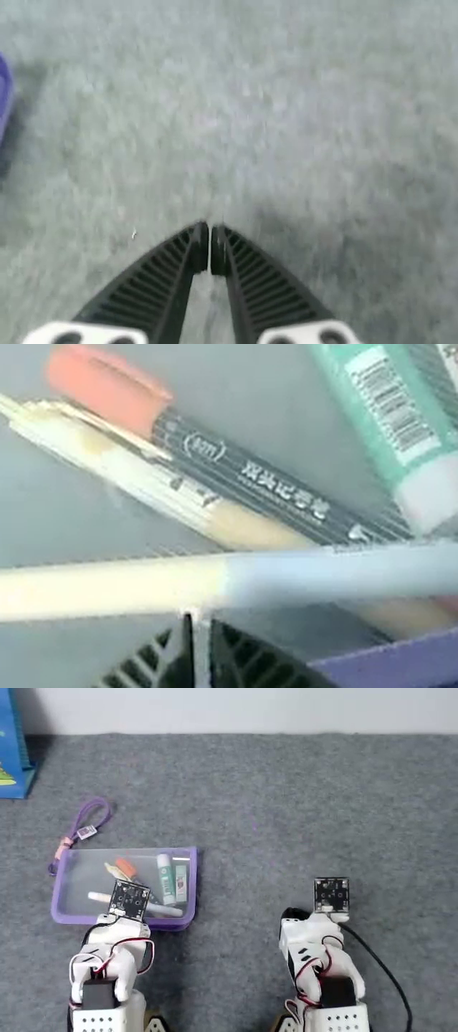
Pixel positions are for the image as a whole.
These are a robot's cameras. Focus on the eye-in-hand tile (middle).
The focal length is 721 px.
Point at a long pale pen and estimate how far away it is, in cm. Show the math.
Pixel: (237, 578)
Endpoints: (246, 553), (249, 606)
Size in pixels = √((249 - 246)² + (606 - 553)²) = 53 px
True size ≈ 1.1 cm
Depth = focal length × true size / size in pixels = 721 × 1.1 / 53 = 15.0 cm
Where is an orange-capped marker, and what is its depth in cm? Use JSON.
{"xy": [205, 461], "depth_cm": 18.4}
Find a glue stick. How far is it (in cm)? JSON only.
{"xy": [374, 374], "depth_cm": 16.7}
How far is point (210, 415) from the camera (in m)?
0.190
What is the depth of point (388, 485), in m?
0.165
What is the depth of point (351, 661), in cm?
13.5
